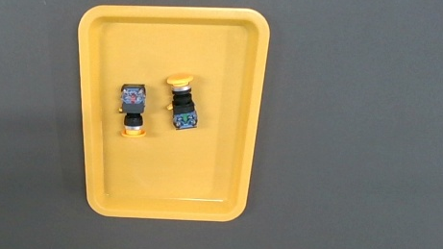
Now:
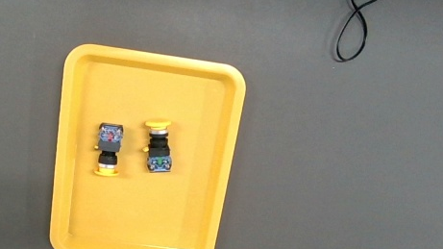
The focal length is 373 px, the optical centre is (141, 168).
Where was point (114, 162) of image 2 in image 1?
[140, 123]
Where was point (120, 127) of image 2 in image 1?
[142, 87]
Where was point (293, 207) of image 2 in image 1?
[328, 149]
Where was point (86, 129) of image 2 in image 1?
[108, 92]
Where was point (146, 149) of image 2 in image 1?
[170, 107]
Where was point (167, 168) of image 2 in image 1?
[193, 124]
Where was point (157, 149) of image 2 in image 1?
[181, 106]
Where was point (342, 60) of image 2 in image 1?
out of view
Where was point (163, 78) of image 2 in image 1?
[181, 30]
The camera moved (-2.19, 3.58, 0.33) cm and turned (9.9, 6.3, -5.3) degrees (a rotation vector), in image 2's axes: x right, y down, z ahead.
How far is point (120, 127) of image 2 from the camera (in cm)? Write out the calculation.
Same point in image 1: (142, 87)
Lens distortion: small
Corrected for the turn = (142, 87) rotated by (-9.9, -6.3, 5.3) degrees = (106, 151)
Disparity in y = 151 - 127 = 24 px
Pixels from centre = 151 - 168 = -17 px
Depth = (focal length · move down - pixels from centre · move ahead) / disparity = (373 · 3.58 - (-17) · 0.33) / 24 = (1335.34 - (-5.61)) / 24 = 1340.95 / 24 = 55.9 cm
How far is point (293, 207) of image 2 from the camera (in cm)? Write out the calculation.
Same point in image 1: (328, 149)
Lens distortion: small
Corrected for the turn = (328, 149) rotated by (-9.9, -6.3, 5.3) degrees = (279, 228)
Disparity in y = 228 - 207 = 21 px
Pixels from centre = 228 - 168 = 60 px
Depth = (focal length · move down - pixels from centre · move ahead) / disparity = (373 · 3.58 - 60 · 0.33) / 21 = (1335.34 - 19.8) / 21 = 1315.54 / 21 = 62.6 cm
